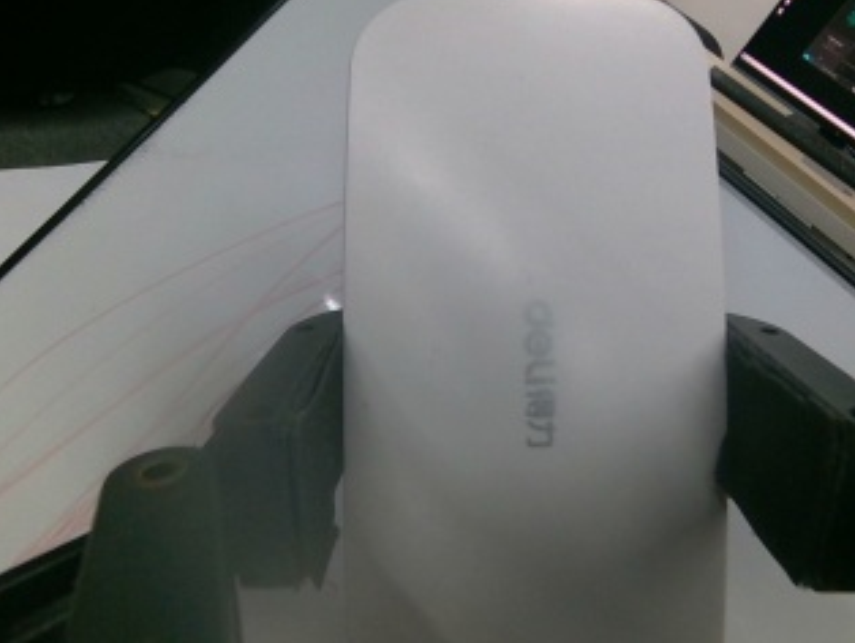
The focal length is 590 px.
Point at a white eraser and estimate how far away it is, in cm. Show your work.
Location: (535, 309)
Endpoints: (347, 317), (722, 317)
Size in pixels = 722 - 347 = 375 px
Actual size ≈ 5.8 cm
Distance = focal length * actual size / size in pixels = 590 * 5.8 / 375 = 9.1 cm
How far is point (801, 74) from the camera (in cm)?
141.5
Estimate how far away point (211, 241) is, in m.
0.158
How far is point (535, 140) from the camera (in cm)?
9.4
